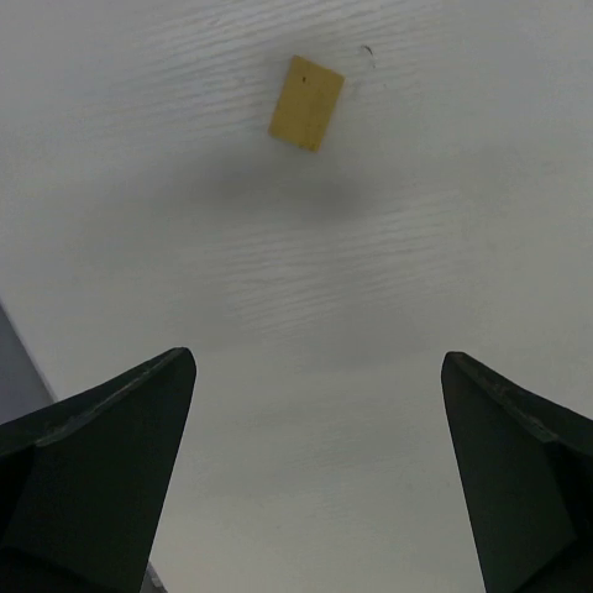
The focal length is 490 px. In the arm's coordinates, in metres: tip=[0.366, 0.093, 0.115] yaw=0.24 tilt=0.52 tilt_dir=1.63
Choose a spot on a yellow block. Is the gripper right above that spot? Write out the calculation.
Yellow block: pixel (305, 85)
Spot straight below the gripper: (305, 268)
Error right in the image ≈ 0.001 m
Error up in the image ≈ 0.082 m
Image right, in the arm's axes = (cos(yaw), sin(yaw)) = (cos(0.24), sin(0.24)) = (0.971, 0.238)
Image up, in the arm's axes = (-sin(yaw), cos(yaw)) = (-0.238, 0.971)
Move = error right × image right + error up × image up = 0.001 × (0.971, 0.238) + 0.082 × (-0.238, 0.971) = (-0.019, 0.080) m
Goal = tip + move = (0.366, 0.093) + (-0.019, 0.080) = (0.347, 0.173) m
Length of the move = √((-0.019)² + 0.080²) = 0.082 m
Lined up (within 0.02 m)? 0.082 ≥ 0.02, so no
